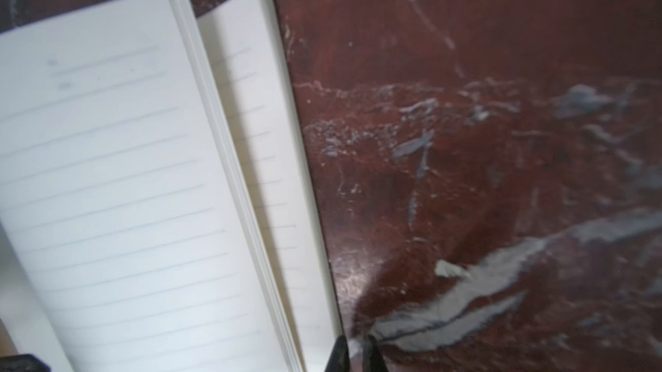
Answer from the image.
How far away from the fingertips is the notebook at pixel (157, 211) (m)? Tell me briefly.
The fingertips are 0.088 m from the notebook at pixel (157, 211).

